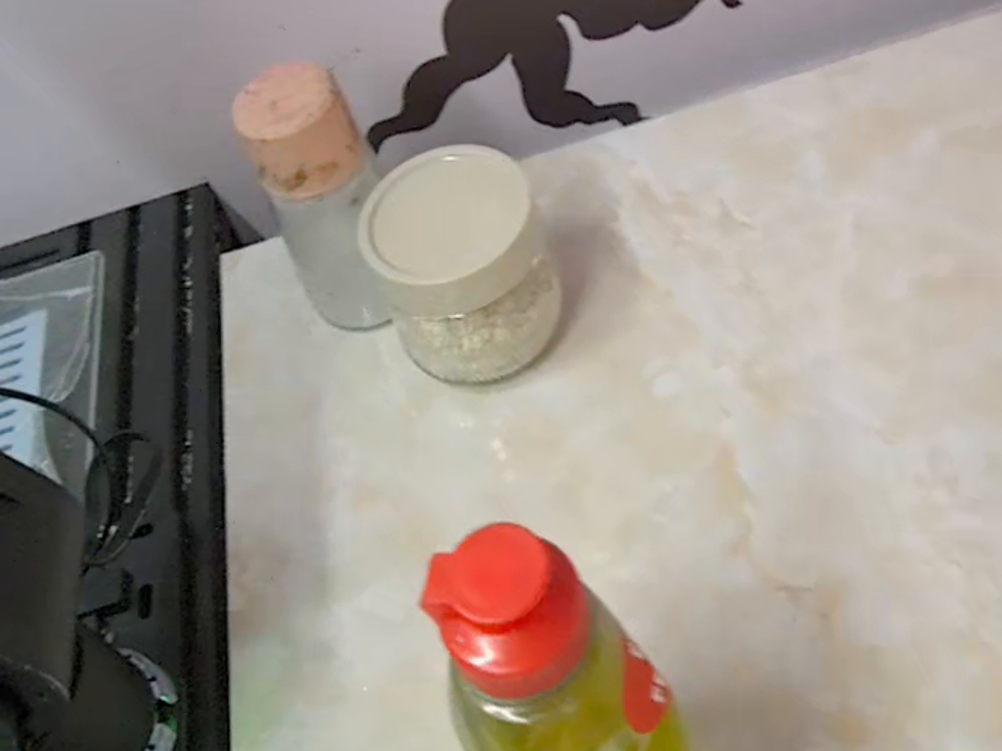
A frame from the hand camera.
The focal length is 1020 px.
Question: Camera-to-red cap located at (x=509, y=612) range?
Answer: 7.5 in

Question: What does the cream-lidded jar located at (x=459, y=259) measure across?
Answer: 2.8 in

